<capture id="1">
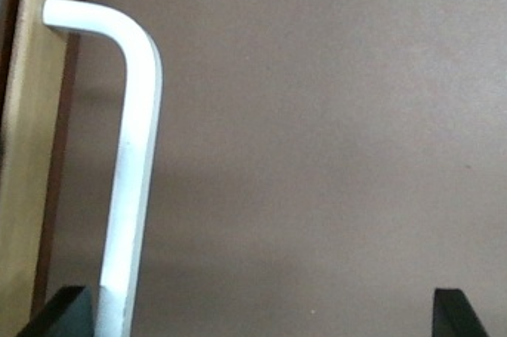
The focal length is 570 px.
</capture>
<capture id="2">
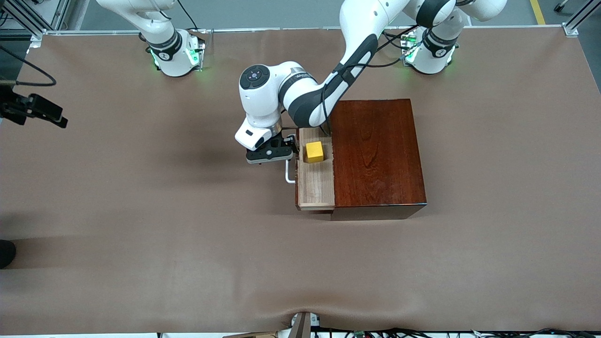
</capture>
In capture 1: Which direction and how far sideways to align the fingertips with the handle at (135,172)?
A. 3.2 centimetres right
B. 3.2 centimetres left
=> B
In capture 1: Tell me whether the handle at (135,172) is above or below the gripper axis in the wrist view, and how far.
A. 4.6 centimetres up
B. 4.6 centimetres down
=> A
